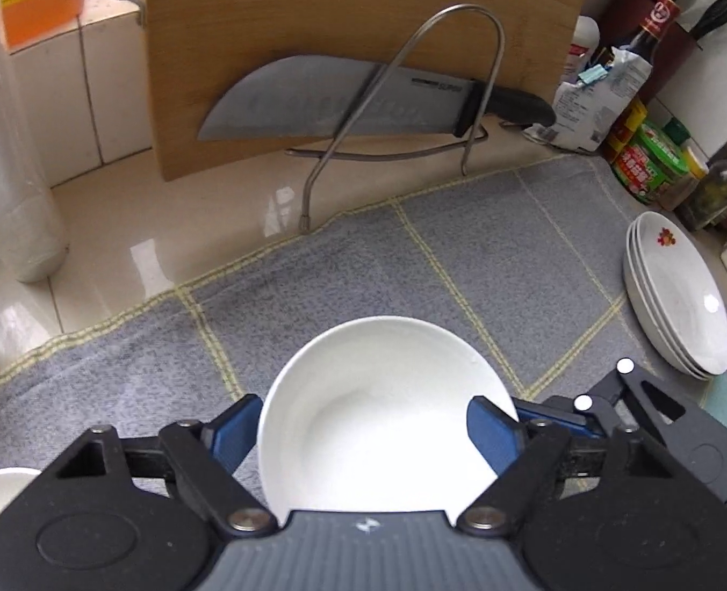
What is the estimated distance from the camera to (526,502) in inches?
2.44

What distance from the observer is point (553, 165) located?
38.3 cm

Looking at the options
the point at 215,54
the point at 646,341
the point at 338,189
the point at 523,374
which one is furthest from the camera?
the point at 646,341

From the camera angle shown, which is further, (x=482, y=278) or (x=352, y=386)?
(x=482, y=278)

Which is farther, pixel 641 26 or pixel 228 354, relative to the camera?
pixel 641 26

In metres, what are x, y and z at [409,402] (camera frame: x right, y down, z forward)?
(0.021, 0.049, 0.180)

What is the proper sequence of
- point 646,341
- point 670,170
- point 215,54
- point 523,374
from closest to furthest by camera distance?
1. point 215,54
2. point 523,374
3. point 646,341
4. point 670,170

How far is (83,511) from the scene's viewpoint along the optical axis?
0.168 feet

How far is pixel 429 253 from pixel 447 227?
0.104ft

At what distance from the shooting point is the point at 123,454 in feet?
0.26

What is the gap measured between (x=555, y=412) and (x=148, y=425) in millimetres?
188

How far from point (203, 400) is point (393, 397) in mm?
91

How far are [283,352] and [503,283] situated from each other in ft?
0.54

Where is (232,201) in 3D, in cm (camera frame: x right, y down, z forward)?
(-8.3, -6.0, 24.1)

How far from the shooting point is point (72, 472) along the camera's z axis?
0.07 meters

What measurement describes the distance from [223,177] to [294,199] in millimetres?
52

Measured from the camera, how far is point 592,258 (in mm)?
330

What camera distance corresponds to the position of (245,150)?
18.8cm

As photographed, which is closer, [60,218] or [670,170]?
[60,218]

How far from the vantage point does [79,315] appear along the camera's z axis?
178mm

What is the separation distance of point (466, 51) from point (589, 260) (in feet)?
0.72

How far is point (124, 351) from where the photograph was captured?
17.3 centimetres

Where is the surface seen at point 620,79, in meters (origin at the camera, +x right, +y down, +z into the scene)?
(0.290, -0.248, 0.335)
